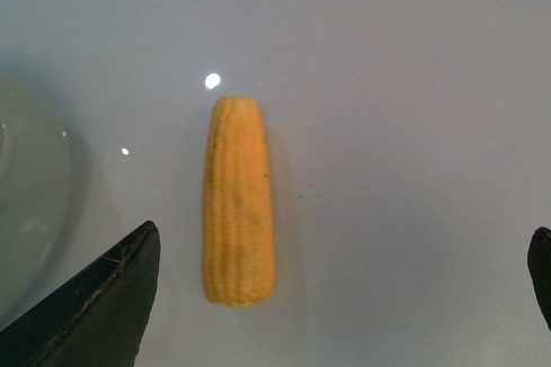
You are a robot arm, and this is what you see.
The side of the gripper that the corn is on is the left.
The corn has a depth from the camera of 31cm.
